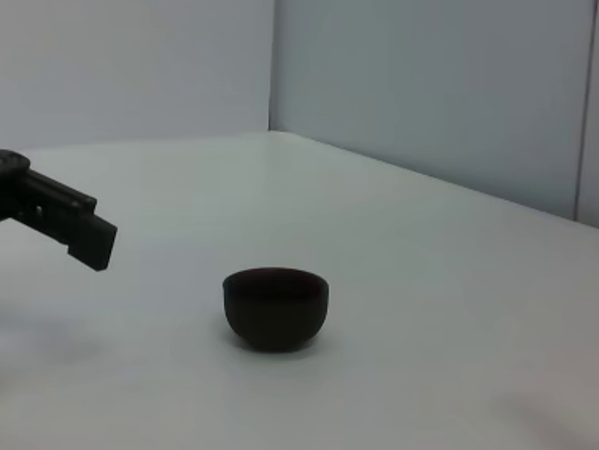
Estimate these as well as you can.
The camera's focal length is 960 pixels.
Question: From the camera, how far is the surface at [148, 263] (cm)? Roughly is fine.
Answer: 58 cm

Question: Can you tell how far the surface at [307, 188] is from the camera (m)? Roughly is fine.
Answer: 0.78 m

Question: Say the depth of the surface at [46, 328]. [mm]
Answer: 474 mm

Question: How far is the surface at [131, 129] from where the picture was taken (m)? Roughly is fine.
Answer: 0.92 m

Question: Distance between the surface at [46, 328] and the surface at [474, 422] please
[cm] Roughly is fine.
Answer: 21 cm

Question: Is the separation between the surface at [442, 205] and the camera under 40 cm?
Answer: no

